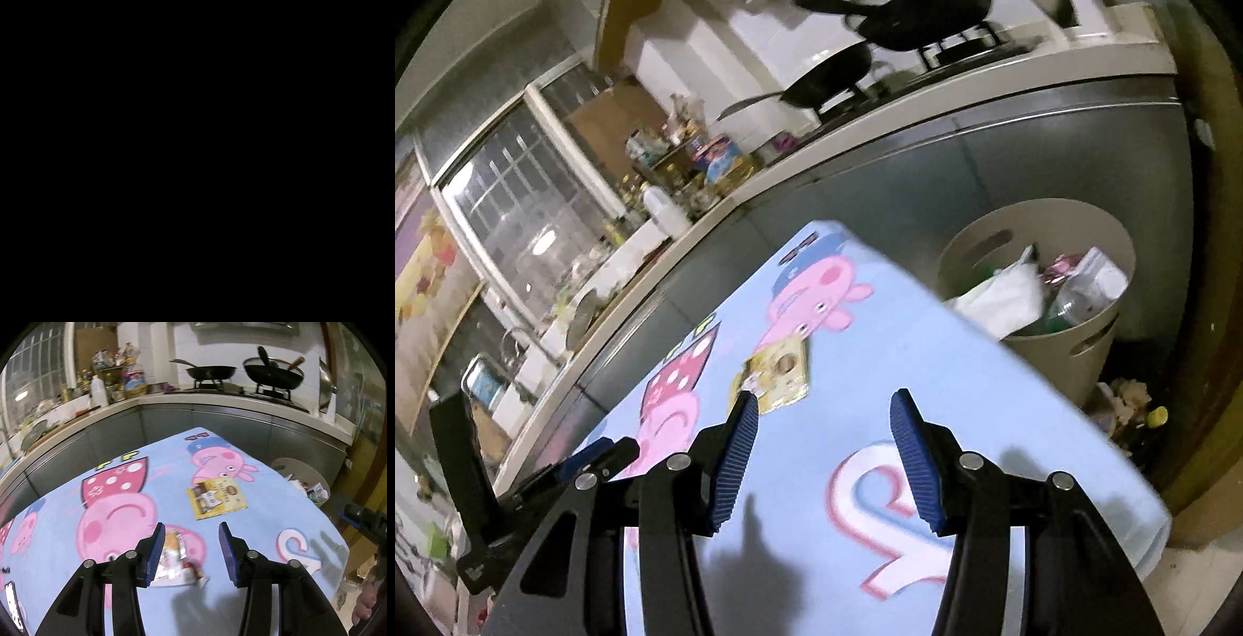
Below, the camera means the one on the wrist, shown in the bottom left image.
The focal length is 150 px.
is the counter at <217, 404> closer than 1 m to the camera
Answer:
Yes
Of the flat yellow packet at <216, 497> and the blue cartoon-pig cloth at <169, 457>, which has the smaller depth?
Answer:
flat yellow packet
So is the spot at pixel <145, 578> further from the camera than 0.1 m, would you say?
Answer:
No
